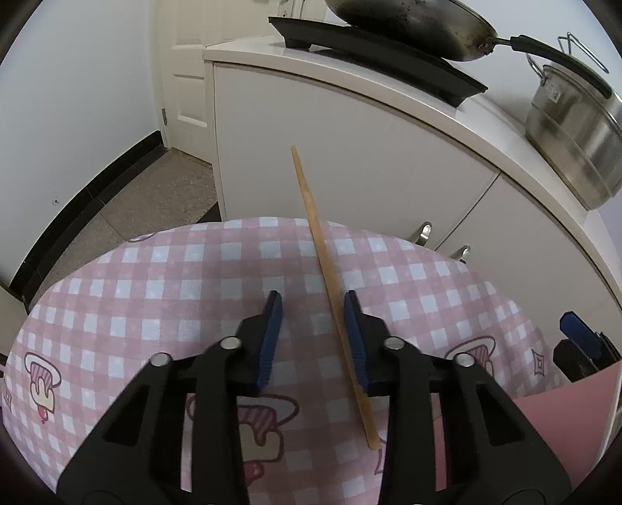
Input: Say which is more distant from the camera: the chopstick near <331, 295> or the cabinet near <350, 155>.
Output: the cabinet
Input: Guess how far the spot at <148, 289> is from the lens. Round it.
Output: around 11 centimetres
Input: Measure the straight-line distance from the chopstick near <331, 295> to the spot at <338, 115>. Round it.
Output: around 20 centimetres
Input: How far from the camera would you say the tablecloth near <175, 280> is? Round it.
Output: around 12 centimetres
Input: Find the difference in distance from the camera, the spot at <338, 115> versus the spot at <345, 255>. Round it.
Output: around 9 centimetres
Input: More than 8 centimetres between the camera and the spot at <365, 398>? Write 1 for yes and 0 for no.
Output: 1
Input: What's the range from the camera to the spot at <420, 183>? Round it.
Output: around 25 centimetres
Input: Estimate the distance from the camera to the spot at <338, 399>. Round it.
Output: around 10 centimetres
